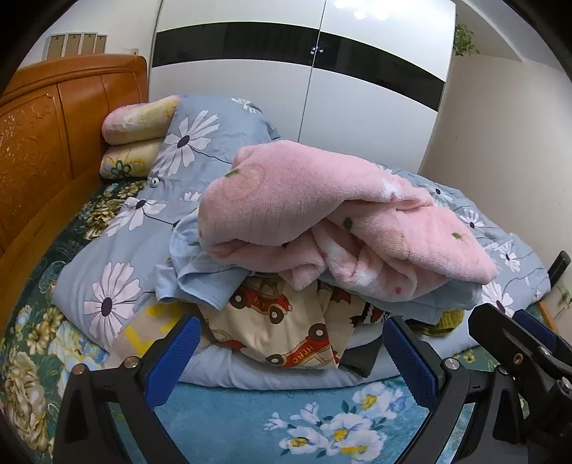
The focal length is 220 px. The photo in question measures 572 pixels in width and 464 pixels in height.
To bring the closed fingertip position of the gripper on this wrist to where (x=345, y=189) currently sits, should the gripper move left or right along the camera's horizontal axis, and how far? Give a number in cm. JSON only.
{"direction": "right", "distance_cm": 4.7}

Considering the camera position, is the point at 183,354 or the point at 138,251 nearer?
the point at 183,354

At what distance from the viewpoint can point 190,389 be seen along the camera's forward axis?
0.814 ft

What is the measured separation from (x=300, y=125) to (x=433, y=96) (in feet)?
3.623

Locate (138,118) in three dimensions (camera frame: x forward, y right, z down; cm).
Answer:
(56.8, -56.2, -47.5)

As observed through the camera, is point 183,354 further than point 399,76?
No

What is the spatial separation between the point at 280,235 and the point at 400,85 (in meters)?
1.663

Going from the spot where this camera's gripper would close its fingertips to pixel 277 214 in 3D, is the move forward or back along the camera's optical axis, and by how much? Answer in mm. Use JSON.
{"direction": "forward", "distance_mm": 59}

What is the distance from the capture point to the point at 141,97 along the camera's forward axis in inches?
32.91

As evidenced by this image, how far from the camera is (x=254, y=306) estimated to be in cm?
25.6

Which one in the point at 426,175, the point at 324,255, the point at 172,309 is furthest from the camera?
the point at 426,175

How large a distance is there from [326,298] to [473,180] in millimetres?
2877

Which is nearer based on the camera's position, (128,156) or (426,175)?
(128,156)

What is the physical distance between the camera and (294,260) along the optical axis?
0.223 m

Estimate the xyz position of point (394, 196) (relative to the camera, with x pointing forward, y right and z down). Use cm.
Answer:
(19.4, 10.2, -4.8)

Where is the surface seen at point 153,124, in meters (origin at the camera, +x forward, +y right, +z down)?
(0.596, -0.497, -0.446)

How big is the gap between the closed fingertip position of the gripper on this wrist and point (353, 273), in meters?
0.106

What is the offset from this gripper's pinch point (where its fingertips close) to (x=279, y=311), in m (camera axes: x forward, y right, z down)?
(0.123, -0.013, 0.043)

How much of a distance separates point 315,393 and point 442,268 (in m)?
0.246

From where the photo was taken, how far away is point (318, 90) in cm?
117.9

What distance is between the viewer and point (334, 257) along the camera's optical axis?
0.220 m

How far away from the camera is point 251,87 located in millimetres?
1152

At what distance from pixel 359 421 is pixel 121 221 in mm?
589

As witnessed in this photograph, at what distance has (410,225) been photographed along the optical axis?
19.9 cm

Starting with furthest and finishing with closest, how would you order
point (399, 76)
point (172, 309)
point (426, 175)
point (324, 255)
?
point (426, 175) → point (399, 76) → point (172, 309) → point (324, 255)

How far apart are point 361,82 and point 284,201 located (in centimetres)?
151.1

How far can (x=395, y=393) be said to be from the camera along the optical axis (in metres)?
0.274
